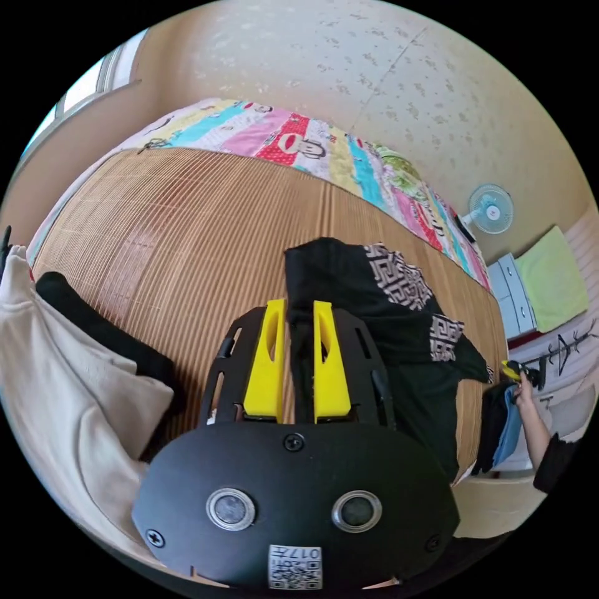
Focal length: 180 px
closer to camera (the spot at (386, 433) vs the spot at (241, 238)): spot at (386, 433)
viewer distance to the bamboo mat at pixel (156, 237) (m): 0.19
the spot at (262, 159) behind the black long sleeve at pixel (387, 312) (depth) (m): 0.05
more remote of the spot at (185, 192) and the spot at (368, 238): spot at (368, 238)
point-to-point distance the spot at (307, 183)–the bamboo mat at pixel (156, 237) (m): 0.31
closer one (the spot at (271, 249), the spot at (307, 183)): spot at (271, 249)
